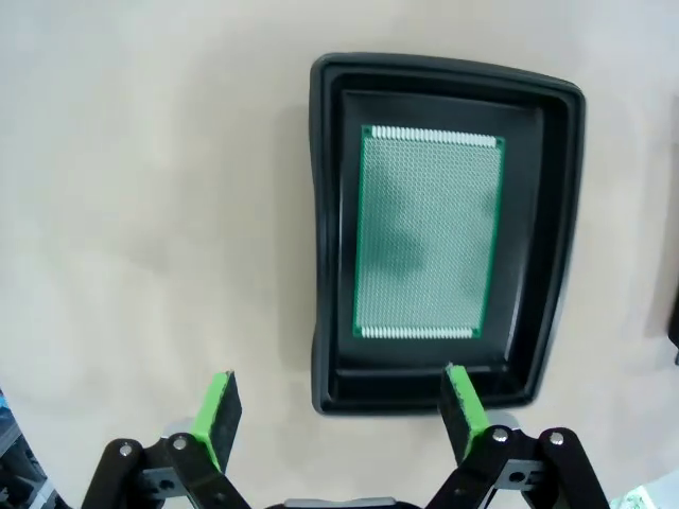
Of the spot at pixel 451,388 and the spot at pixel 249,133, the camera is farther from the spot at pixel 249,133.
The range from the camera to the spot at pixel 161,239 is 8.2 inches.
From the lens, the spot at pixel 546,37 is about 6.9 inches away.
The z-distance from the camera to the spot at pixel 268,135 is 7.6 inches.
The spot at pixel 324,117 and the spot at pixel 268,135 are 1.7 inches apart.
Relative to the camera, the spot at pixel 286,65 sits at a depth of 7.2 inches.
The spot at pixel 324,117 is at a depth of 6.5 inches.
